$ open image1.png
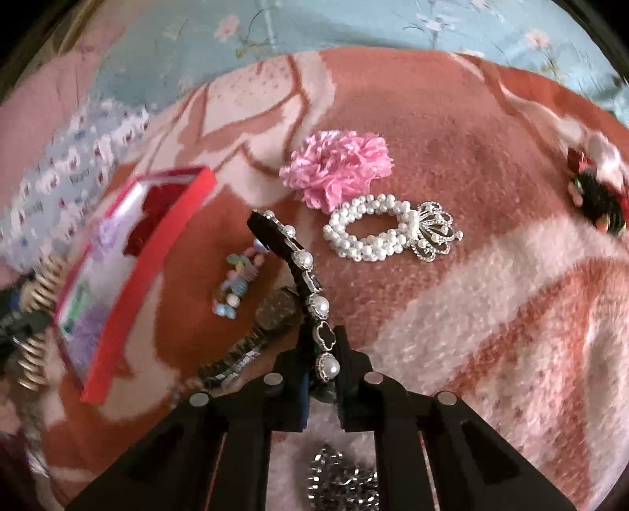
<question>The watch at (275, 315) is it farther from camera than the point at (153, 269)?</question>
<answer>No</answer>
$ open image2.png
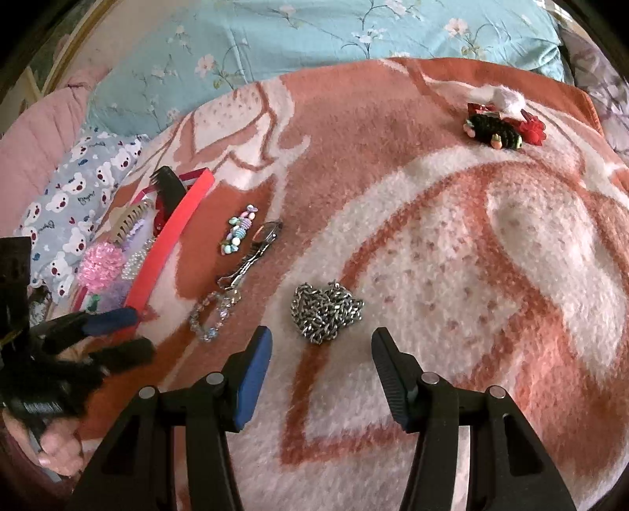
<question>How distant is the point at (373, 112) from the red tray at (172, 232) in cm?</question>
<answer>32.0 cm</answer>
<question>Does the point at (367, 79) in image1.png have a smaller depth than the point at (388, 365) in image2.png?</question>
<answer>No</answer>
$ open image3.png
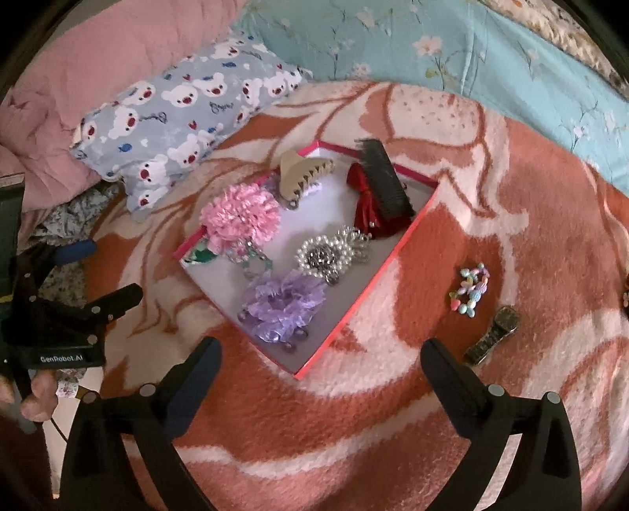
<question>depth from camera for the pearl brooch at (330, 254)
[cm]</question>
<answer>24.5 cm</answer>
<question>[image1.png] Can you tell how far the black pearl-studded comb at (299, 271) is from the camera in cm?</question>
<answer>11.5 cm</answer>
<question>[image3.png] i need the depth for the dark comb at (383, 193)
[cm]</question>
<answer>27.6 cm</answer>
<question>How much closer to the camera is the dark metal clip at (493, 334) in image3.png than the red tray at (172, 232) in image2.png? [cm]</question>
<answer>8.4 cm</answer>
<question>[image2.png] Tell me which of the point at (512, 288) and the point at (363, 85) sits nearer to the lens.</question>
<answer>The point at (512, 288)</answer>
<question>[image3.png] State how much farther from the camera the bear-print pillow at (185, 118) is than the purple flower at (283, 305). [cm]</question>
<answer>15.4 cm</answer>
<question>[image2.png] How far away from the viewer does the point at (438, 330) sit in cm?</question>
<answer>11.4 cm</answer>
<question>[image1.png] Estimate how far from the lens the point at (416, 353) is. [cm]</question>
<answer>10.6 cm</answer>
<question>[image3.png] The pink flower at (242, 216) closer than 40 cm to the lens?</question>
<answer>Yes</answer>
